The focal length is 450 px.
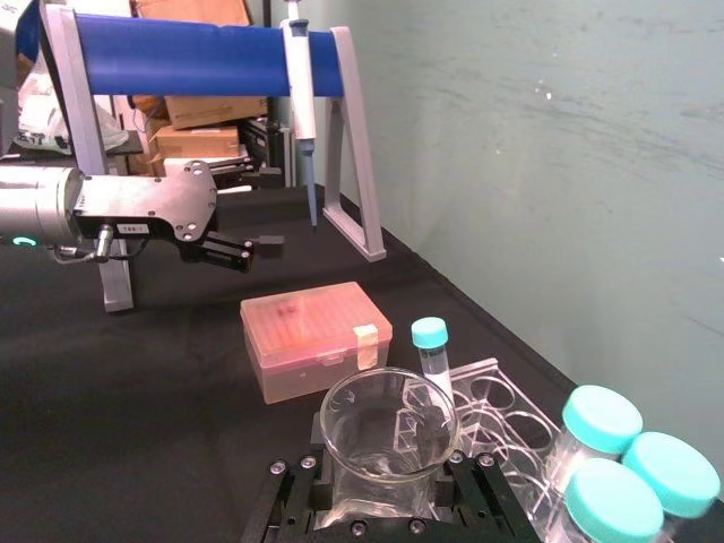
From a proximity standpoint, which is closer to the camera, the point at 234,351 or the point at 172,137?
the point at 234,351

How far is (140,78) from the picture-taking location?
419 millimetres

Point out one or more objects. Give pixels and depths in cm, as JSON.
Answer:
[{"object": "blue bar", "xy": [194, 58], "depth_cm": 43.4}]

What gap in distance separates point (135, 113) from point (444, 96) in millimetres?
1712

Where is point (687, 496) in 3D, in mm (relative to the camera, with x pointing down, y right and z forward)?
(93, 136, 184)

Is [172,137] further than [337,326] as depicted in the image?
Yes

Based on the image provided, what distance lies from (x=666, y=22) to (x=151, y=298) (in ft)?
2.229

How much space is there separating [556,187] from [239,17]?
1.206 m

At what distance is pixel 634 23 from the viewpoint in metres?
0.559

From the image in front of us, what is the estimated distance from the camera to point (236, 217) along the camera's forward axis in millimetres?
676

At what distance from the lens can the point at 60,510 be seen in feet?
0.928

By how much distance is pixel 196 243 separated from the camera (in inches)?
12.40

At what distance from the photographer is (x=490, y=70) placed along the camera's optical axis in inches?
30.84

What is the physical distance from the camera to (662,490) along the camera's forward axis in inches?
7.36

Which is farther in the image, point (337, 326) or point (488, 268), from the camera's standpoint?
point (488, 268)

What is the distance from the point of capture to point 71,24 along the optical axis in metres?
0.382

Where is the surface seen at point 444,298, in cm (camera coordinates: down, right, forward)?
(3.0, 10.0, 53.0)

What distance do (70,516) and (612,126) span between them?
71.7cm
